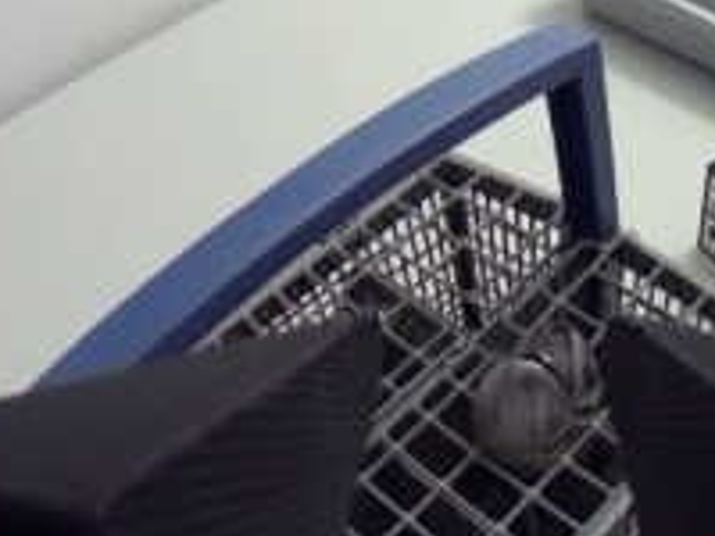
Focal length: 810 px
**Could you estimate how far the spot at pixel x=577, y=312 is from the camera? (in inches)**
The spot at pixel x=577, y=312 appears at a camera distance of 10.3 in.

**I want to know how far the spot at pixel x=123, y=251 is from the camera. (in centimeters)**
The camera sees the spot at pixel x=123, y=251 at a depth of 50.4 cm.

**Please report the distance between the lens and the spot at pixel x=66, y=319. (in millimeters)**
The range from the camera to the spot at pixel x=66, y=319 is 473 mm.

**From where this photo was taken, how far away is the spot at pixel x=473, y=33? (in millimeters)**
Along the camera's viewing axis, the spot at pixel x=473, y=33 is 586 mm out.

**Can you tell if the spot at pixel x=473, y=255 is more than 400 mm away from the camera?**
nope

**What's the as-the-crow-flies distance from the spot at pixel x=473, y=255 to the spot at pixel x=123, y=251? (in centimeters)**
Measured point to point, the spot at pixel x=473, y=255 and the spot at pixel x=123, y=251 are 28.4 cm apart.

